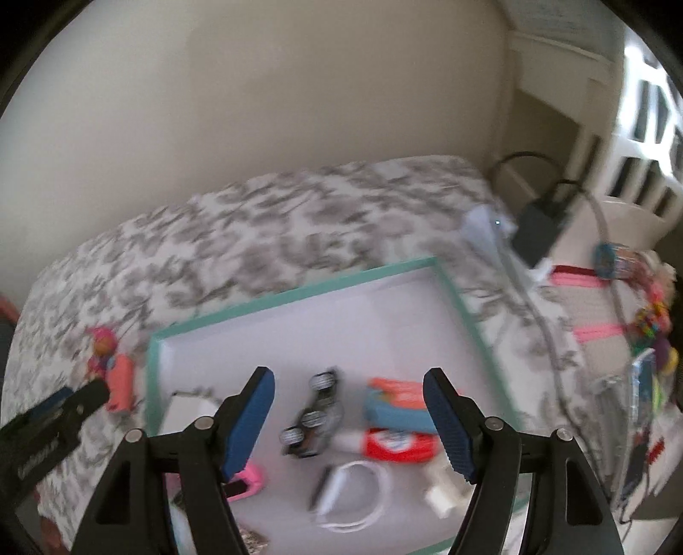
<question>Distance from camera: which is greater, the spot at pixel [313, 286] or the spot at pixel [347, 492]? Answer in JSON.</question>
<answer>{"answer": "spot at pixel [313, 286]"}</answer>
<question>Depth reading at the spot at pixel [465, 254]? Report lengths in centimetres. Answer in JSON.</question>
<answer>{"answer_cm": 27.1}</answer>
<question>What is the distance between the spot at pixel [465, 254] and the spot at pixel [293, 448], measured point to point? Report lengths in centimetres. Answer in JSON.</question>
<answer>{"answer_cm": 25.5}</answer>
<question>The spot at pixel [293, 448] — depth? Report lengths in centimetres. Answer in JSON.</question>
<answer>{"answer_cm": 15.1}</answer>
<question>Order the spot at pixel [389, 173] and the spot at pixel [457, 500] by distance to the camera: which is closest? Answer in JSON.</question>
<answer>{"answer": "spot at pixel [457, 500]"}</answer>
